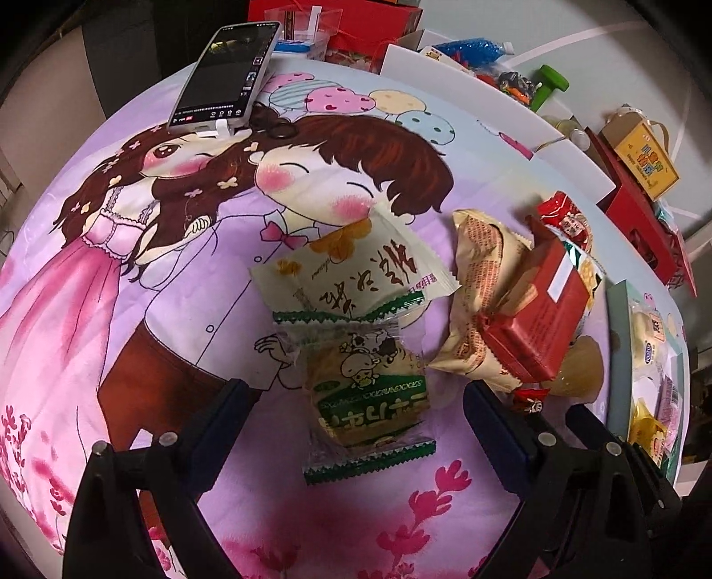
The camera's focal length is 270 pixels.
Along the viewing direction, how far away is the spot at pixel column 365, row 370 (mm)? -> The depth is 103 mm.
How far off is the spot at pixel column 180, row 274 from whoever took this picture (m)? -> That's 0.13 m.
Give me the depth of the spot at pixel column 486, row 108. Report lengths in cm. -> The depth is 27 cm.
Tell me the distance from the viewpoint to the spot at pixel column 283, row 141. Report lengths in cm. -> I'd say 17 cm.
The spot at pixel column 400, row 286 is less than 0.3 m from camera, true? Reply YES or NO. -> YES.
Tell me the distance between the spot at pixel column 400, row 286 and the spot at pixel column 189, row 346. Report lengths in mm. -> I get 108 mm.
